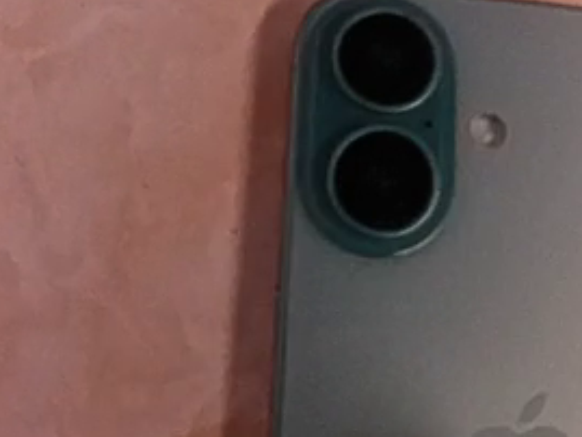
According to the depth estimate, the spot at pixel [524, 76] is 12.0 cm from the camera.
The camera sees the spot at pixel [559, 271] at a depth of 11.7 cm.
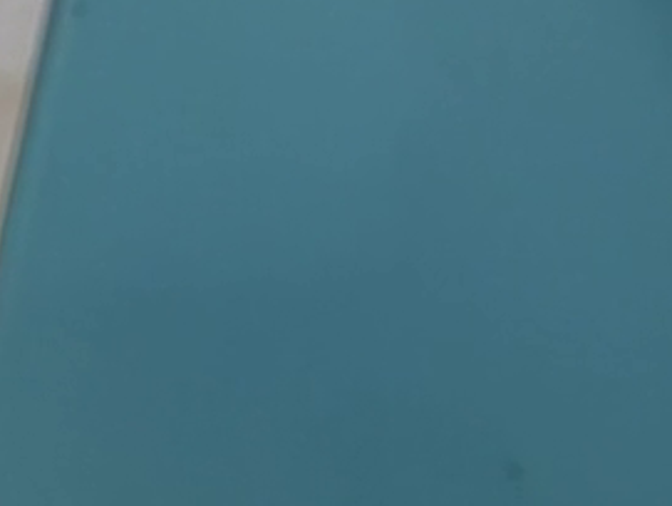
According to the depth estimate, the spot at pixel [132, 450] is 9.5 cm from the camera.
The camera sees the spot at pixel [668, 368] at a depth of 9.9 cm.
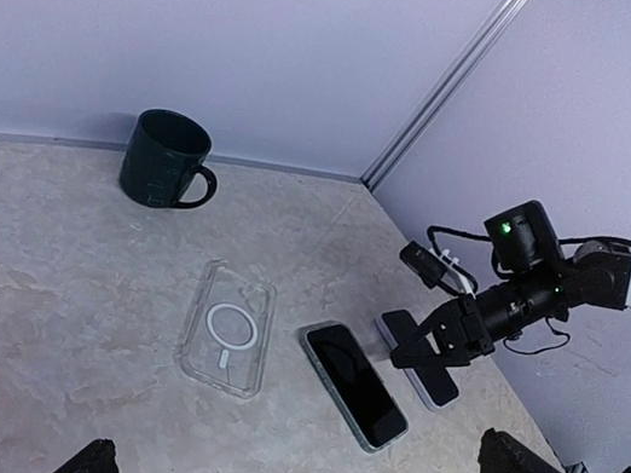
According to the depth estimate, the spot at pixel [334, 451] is 37.0 cm from the camera.
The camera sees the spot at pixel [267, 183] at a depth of 65.6 cm.
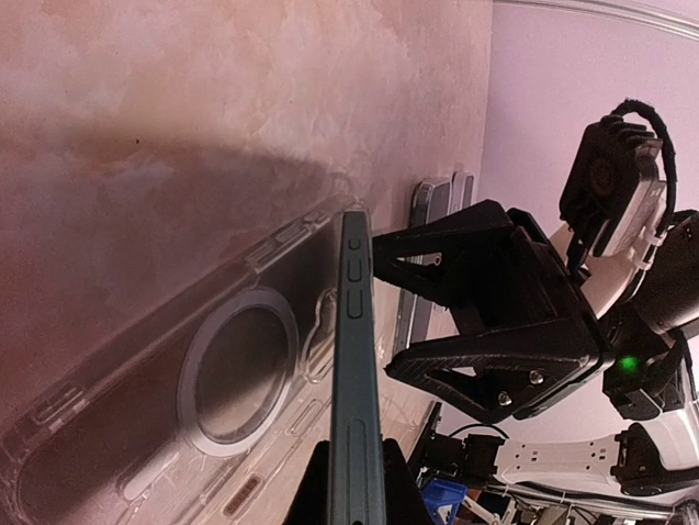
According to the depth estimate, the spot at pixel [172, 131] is 7.4 cm from the camera.
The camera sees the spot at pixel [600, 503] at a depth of 66.7 cm.
